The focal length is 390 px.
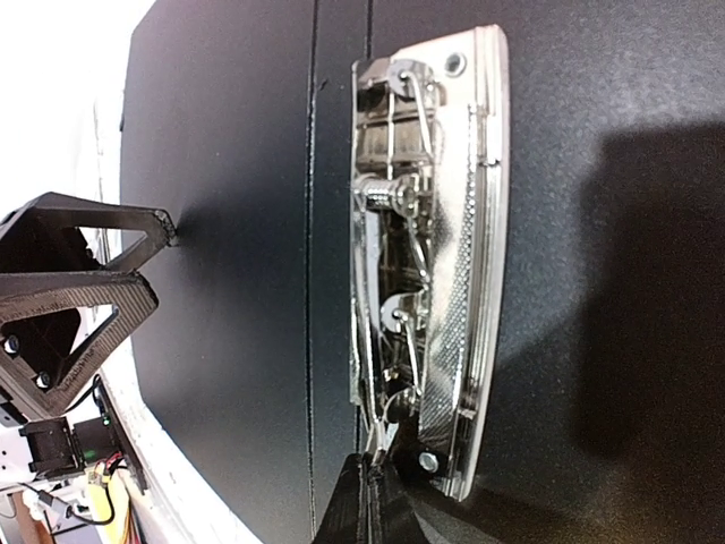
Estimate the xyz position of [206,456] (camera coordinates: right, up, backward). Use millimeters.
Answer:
(-91, -107, -193)

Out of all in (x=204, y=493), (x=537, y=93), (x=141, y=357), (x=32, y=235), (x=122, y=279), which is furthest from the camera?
(x=141, y=357)

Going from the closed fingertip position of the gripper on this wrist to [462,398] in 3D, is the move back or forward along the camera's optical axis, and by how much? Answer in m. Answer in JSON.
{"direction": "back", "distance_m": 0.019}

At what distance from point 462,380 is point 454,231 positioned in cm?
2.9

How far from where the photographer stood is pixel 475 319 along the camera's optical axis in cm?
7.0

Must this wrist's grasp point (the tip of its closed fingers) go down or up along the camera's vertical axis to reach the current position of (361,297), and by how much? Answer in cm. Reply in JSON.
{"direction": "up", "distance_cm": 4.7}

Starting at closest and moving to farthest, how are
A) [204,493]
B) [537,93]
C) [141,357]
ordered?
[537,93]
[204,493]
[141,357]

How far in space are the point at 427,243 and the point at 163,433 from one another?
279 millimetres

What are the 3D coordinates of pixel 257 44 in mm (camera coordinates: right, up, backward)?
(-37, 78, -115)

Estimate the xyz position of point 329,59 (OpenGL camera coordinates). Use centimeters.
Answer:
(-1.0, 5.7, -9.4)

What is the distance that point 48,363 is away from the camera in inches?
4.67

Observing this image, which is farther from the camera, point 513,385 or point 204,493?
point 204,493

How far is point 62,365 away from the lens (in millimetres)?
125

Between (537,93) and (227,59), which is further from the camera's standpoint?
(227,59)

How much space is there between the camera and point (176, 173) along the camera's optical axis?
0.555 feet

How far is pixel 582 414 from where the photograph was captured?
61 millimetres

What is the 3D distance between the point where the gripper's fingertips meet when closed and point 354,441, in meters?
0.011

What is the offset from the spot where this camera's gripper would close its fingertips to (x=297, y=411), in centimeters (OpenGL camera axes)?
(-2.3, 0.6, -2.7)

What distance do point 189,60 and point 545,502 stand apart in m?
0.212

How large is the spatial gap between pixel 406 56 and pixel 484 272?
0.049 m

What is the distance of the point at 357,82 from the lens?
78 mm

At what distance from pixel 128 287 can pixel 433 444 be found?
0.113 m

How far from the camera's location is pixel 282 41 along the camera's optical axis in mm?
106

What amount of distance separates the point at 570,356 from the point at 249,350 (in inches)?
4.32

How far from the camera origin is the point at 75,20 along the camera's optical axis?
14.49 inches

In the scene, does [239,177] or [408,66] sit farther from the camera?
[239,177]

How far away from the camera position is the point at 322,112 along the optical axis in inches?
3.82
